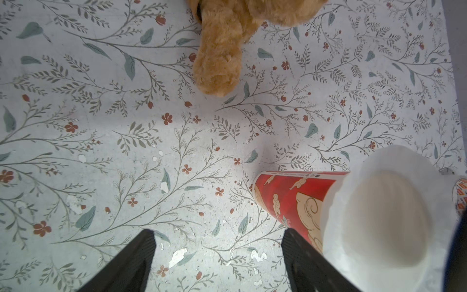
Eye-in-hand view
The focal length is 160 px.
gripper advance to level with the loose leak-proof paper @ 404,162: 3 cm
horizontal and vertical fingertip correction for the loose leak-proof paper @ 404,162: Right by 13 cm, up by 3 cm
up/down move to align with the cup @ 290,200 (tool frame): Down by 3 cm
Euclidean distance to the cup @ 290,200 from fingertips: 10 cm
